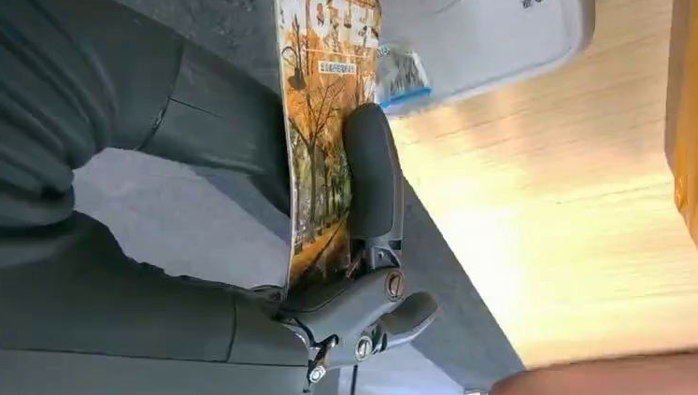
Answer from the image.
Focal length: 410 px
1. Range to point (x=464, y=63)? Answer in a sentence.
Point (x=464, y=63) sits 0.137 m from the camera.
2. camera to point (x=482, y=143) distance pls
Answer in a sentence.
Looking through the camera, point (x=482, y=143) is about 0.205 m away.
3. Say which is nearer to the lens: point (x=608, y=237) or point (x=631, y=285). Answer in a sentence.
In this photo, of point (x=608, y=237) and point (x=631, y=285), the one closer to the camera is point (x=608, y=237).
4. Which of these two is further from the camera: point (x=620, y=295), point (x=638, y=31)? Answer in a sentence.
Of point (x=620, y=295) and point (x=638, y=31), the camera is farther from point (x=620, y=295).
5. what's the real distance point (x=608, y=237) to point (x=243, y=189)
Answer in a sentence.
The direct distance between point (x=608, y=237) and point (x=243, y=189) works out to 1.415 m.
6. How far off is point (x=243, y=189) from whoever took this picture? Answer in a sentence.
The depth of point (x=243, y=189) is 1.548 m.
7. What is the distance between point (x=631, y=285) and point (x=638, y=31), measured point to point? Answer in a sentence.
As the crow flies, point (x=631, y=285) to point (x=638, y=31) is 0.214 m.
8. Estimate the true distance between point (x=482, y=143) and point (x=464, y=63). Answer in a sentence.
The distance from point (x=482, y=143) to point (x=464, y=63) is 0.076 m.
